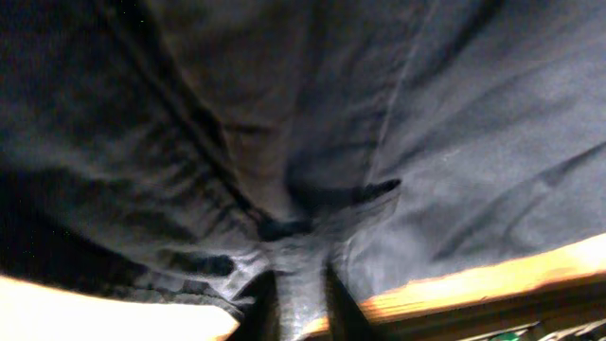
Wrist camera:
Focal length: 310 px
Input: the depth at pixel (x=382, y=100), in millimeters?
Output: 90 millimeters or so.
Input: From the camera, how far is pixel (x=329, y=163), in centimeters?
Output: Somewhere near 9.9 centimeters.
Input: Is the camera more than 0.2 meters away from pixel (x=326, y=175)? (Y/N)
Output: N
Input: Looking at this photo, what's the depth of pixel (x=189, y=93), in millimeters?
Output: 72 millimeters or so.
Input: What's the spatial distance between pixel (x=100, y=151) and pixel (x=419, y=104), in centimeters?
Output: ~8.9 centimeters
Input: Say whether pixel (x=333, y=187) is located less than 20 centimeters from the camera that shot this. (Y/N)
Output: Y
